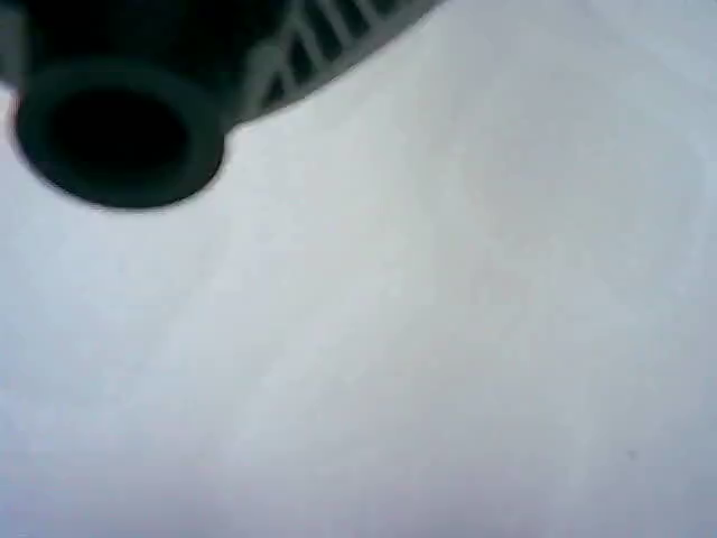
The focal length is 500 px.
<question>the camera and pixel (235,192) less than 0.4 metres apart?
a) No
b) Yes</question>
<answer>b</answer>
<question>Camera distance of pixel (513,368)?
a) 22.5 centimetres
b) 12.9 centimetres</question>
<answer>a</answer>
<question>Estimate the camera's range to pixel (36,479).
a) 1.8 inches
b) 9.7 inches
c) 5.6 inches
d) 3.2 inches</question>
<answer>b</answer>
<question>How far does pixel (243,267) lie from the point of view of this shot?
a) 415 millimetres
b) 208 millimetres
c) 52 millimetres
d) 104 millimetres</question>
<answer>b</answer>
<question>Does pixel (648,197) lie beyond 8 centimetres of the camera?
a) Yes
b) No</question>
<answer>a</answer>
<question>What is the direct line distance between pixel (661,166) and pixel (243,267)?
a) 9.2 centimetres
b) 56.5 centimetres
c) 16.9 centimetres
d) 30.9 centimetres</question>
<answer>c</answer>
